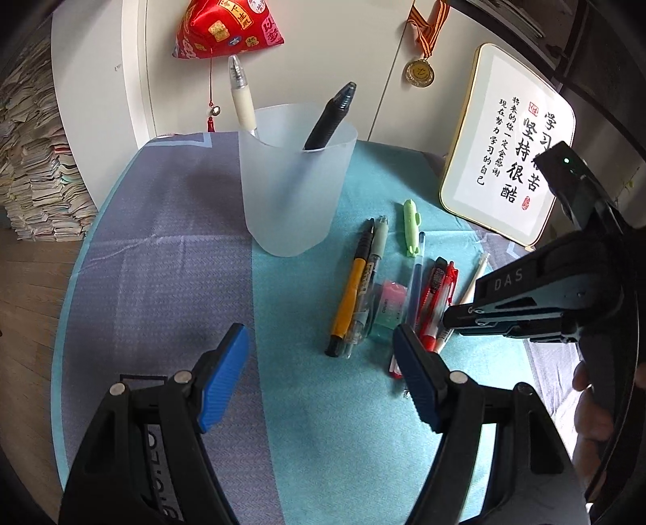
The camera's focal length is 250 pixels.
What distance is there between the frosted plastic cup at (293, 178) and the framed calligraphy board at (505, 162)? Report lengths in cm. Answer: 27.4 centimetres
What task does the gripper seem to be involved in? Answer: It seems to be putting the loose pens into the cup.
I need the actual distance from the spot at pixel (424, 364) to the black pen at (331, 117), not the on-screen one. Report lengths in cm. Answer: 11.1 centimetres
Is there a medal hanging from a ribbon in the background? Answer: Yes, there is.
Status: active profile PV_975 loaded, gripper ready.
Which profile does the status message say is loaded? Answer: The loaded profile is PV_975.
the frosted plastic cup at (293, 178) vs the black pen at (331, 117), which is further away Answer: The frosted plastic cup
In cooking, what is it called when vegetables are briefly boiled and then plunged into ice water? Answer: Blanching
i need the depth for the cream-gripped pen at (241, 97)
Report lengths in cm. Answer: 10.7 centimetres
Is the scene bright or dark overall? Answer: Bright
